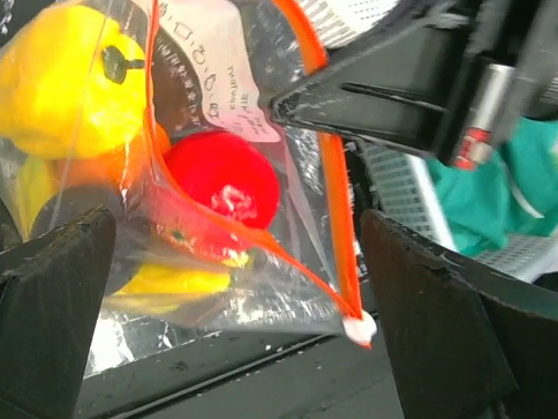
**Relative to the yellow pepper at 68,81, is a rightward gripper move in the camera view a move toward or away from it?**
away from

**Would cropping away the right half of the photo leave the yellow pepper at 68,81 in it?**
yes

